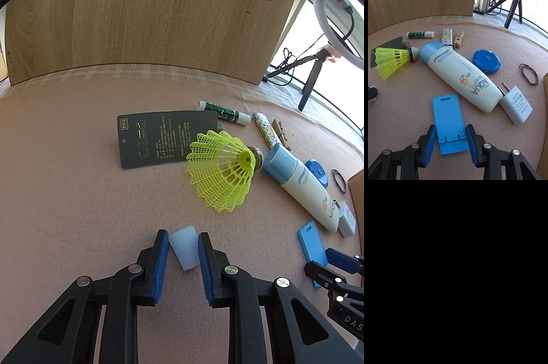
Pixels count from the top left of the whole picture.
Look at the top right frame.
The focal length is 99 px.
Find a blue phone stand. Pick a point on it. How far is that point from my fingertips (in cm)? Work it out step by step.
Where the fingertips would meet: pixel (451, 130), depth ~ 12.9 cm
Blue phone stand: pixel (448, 117), depth ~ 12.5 cm
Forward = object depth - fingertip depth = 12.5 - 12.9 = -0.4 cm
Right of the fingertips ~ -0.3 cm
Down from the fingertips ~ -1.8 cm
Distance = sqrt(forward**2 + right**2 + down**2) = sqrt((-0.4)**2 + (-0.3)**2 + (-1.8)**2) = 1.9 cm
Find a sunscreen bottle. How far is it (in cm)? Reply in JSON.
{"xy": [460, 78], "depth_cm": 12.2}
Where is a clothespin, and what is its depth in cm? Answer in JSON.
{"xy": [459, 38], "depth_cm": 16.4}
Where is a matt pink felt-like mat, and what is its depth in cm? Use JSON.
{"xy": [406, 112], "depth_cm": 13.4}
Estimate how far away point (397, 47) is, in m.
0.159
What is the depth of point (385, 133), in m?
0.125
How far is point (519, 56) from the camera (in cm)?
16.4
